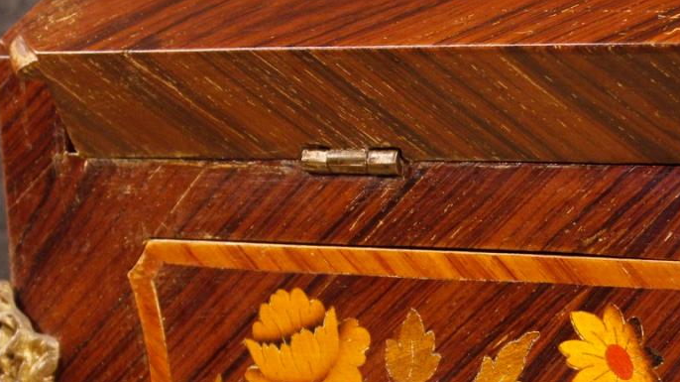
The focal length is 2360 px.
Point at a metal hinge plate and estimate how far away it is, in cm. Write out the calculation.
Position in the image: (352, 162)
Edge pixels: (300, 161), (401, 163)
Size in pixels = sqrt((401 - 300)^2 + (163 - 161)^2) = 101 px
True size: about 2.9 cm
Distance from the camera = focal length * true size / size in pixels = 2360 * 2.9 / 101 = 67.8 cm
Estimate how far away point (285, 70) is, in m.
0.678
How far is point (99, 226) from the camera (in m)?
0.739
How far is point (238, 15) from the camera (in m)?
0.695
